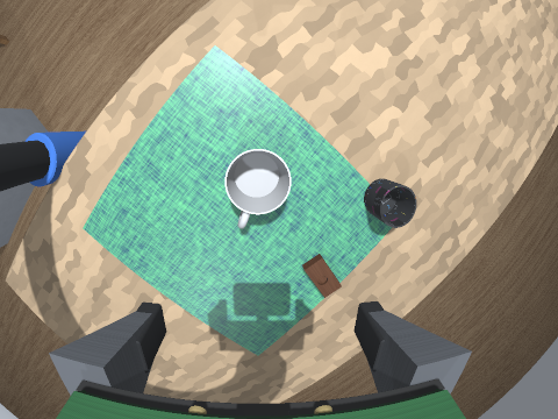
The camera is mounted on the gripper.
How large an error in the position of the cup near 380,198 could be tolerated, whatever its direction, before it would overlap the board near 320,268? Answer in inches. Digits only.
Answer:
4.0
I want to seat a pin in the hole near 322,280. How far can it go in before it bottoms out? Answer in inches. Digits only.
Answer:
0.2
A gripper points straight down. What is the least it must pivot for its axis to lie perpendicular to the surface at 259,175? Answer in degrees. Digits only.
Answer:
0
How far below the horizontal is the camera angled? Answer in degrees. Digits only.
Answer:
74
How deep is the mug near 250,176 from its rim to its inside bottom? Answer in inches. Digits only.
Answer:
2.3
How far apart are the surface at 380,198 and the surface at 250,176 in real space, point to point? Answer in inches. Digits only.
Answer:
7.2
